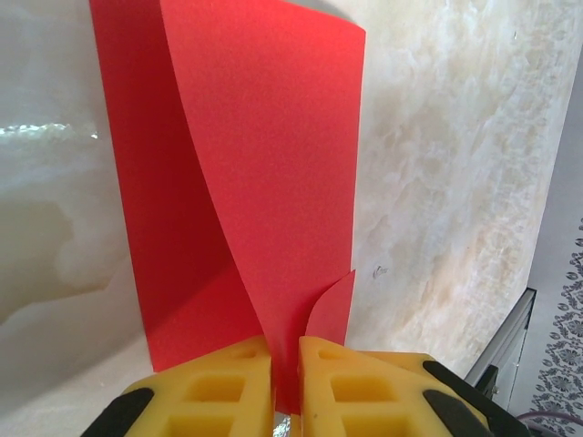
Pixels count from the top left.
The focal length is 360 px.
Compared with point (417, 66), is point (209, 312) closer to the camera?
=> Yep
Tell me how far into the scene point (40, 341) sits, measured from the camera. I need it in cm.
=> 8.1
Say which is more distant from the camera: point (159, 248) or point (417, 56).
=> point (417, 56)
